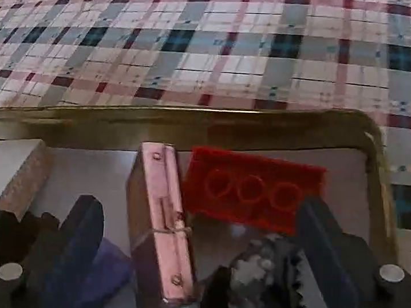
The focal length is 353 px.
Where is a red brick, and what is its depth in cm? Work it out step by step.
Position in the image: (252, 191)
Edges: (244, 225), (258, 154)
Size in pixels = sqrt((258 - 244)^2 + (225 - 154)^2) = 72 px
True size ≈ 3.3 cm
Depth = focal length * true size / size in pixels = 353 * 3.3 / 72 = 16.2 cm
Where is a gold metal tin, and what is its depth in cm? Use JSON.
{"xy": [137, 116], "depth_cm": 17.8}
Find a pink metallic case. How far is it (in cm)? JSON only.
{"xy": [163, 230], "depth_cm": 13.5}
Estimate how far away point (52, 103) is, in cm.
26.2
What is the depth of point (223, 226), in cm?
16.8
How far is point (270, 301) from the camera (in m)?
0.117
